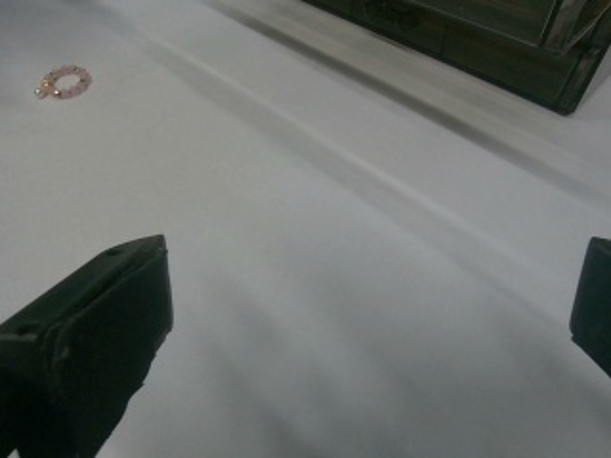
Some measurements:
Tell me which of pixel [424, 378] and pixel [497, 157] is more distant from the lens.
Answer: pixel [497, 157]
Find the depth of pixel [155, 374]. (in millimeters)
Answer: roughly 136 mm
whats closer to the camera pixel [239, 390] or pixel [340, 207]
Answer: pixel [239, 390]
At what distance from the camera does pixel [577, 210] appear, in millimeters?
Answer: roughly 171 mm
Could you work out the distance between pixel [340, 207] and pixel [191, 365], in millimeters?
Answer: roughly 85 mm
